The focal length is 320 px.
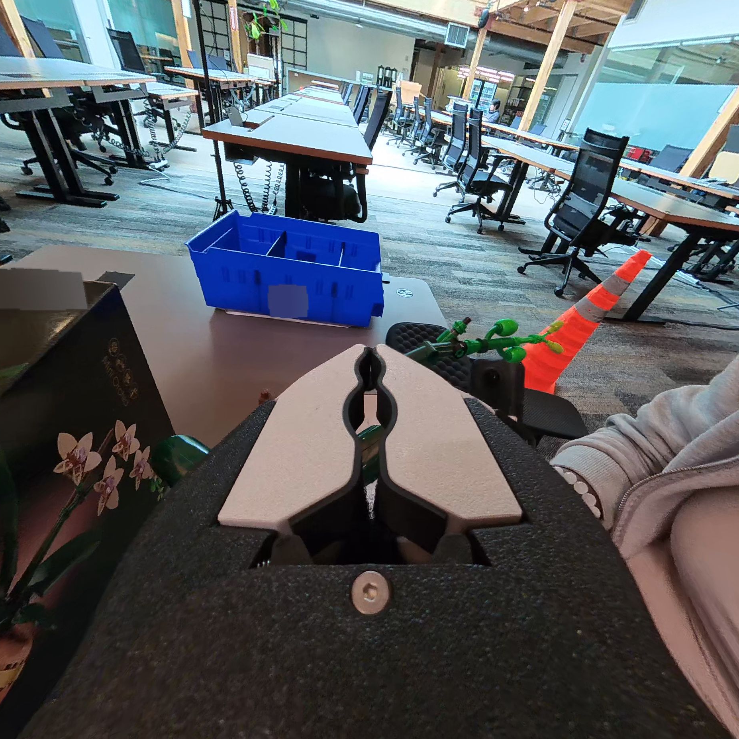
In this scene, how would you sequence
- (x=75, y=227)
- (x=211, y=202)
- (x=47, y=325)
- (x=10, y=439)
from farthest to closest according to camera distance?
(x=211, y=202) → (x=75, y=227) → (x=47, y=325) → (x=10, y=439)

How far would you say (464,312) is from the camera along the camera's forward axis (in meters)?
2.11

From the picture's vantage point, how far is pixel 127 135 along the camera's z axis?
10.367 feet

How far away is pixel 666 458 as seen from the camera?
0.33 m

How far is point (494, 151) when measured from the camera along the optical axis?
3.56 meters

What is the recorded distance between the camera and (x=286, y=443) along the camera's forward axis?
82 mm

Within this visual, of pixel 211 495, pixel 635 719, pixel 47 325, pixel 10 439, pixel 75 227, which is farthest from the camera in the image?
pixel 75 227

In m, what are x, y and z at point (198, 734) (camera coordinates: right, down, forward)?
(-0.020, 0.043, 0.038)

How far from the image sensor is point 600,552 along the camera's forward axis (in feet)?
0.19

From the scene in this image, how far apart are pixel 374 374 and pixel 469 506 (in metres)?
0.06

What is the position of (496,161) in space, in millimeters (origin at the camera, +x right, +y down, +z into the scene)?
(1278, -2086, 3230)

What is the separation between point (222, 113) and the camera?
468.7cm

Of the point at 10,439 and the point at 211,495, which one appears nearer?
the point at 211,495

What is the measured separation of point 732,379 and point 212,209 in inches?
130.00

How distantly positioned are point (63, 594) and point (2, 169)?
4.25 meters

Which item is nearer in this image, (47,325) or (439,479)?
(439,479)

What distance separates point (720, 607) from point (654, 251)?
16.741 ft

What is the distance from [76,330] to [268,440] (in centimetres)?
17.1

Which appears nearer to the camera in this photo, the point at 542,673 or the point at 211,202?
the point at 542,673

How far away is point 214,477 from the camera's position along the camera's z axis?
2.88 inches

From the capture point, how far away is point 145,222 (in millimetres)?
2385

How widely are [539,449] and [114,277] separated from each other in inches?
50.73

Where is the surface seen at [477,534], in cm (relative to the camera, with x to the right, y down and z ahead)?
(2.1, 3.2, 6.1)
